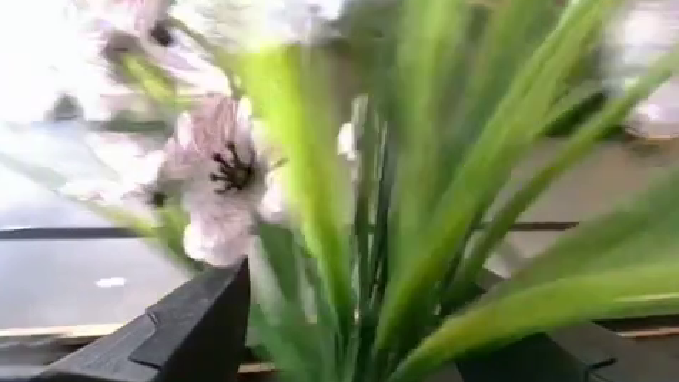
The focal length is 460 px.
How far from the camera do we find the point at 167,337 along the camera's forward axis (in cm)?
6.3

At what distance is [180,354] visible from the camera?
6.0cm

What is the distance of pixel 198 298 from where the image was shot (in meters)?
0.078

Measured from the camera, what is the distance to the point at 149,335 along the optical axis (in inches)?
2.51

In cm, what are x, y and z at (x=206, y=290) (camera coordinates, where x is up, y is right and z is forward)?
(-1.8, -2.4, 8.2)

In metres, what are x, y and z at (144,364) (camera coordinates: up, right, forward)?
(-0.022, -0.025, 0.056)

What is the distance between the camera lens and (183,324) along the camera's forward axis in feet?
0.221

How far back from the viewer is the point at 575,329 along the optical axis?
7.3 cm

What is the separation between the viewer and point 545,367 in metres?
0.070

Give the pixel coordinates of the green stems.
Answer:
[421, 253]

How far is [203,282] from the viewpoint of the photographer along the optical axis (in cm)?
8.4
